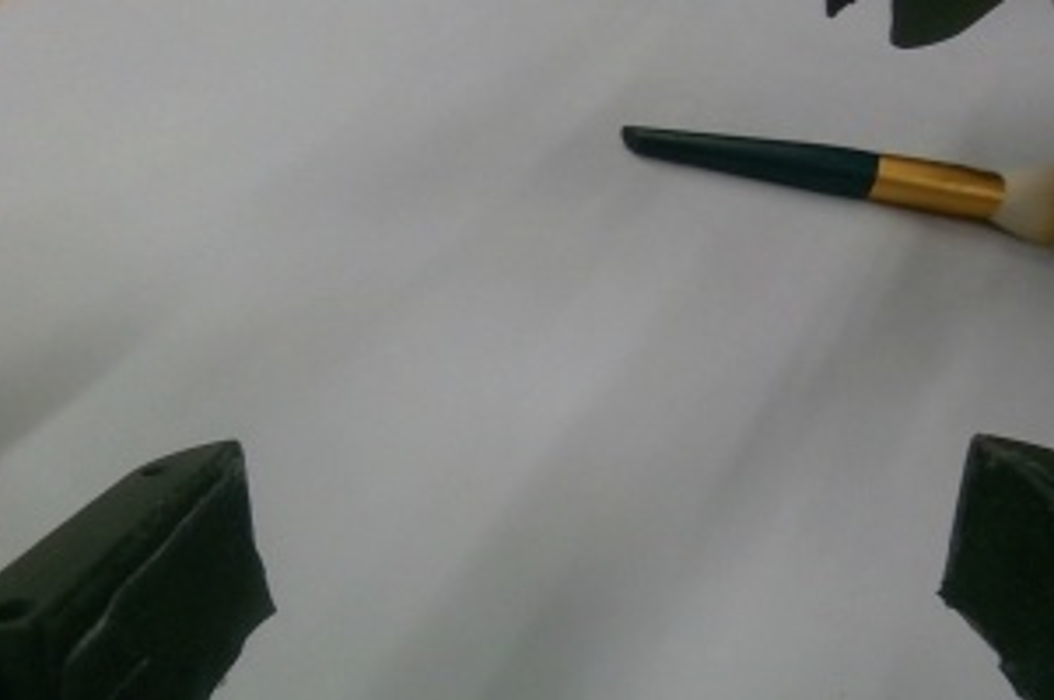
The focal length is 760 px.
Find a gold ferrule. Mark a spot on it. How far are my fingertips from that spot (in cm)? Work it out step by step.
Where the fingertips would meet: pixel (591, 470), depth ~ 11.4 cm
Gold ferrule: pixel (926, 183), depth ~ 28.7 cm
Forward = object depth - fingertip depth = 28.7 - 11.4 = 17.3 cm
Right of the fingertips ~ 14.2 cm
Down from the fingertips ~ -9.7 cm
Straight-line distance = sqrt(forward**2 + right**2 + down**2) = sqrt(17.3**2 + 14.2**2 + (-9.7)**2) = 24.4 cm
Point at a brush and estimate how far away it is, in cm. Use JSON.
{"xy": [1027, 201], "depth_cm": 28.1}
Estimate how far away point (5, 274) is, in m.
0.25
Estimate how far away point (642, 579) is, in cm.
19.8
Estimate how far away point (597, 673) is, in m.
0.18
